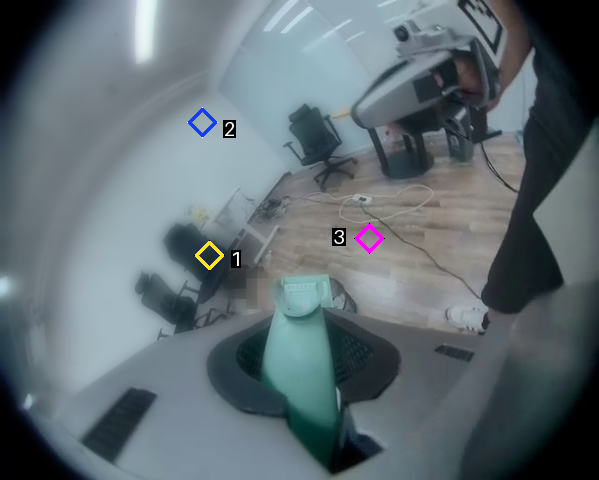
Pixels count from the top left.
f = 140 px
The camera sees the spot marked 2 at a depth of 1.8 meters.
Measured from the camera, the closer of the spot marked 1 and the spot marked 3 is the spot marked 3.
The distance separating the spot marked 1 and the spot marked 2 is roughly 2.4 meters.
